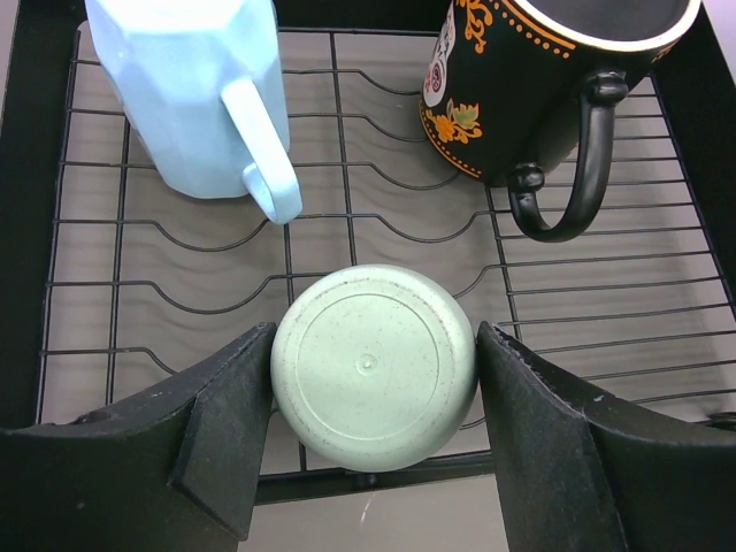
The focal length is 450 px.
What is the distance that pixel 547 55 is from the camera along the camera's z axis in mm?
186

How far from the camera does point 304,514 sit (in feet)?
0.758

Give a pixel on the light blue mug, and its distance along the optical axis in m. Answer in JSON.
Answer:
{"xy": [196, 92], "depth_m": 0.178}

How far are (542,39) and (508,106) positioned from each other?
1.55 inches

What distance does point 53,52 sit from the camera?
25.1 centimetres

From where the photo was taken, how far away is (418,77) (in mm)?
305

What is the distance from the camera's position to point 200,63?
0.169 metres

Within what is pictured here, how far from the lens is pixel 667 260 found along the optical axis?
298 mm

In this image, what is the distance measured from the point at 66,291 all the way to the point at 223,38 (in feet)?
0.520

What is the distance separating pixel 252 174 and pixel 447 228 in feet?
0.391

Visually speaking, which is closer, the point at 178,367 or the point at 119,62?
the point at 119,62

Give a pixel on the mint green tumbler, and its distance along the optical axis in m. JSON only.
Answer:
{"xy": [370, 345], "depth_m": 0.124}

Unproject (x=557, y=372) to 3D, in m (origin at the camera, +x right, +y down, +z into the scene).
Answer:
(0.041, 0.021, 0.101)

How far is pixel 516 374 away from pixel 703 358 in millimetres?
253

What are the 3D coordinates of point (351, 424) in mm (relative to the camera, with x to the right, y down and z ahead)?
(-6, 40, 122)

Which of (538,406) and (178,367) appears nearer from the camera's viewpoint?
(538,406)

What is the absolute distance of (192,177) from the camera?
0.764 ft

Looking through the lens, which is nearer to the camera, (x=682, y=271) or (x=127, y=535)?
(x=127, y=535)

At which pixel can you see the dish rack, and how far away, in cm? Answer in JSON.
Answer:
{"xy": [29, 173], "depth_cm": 22.5}

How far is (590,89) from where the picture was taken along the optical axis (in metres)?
0.190

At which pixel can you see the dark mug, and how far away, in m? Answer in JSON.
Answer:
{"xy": [518, 92], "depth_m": 0.209}
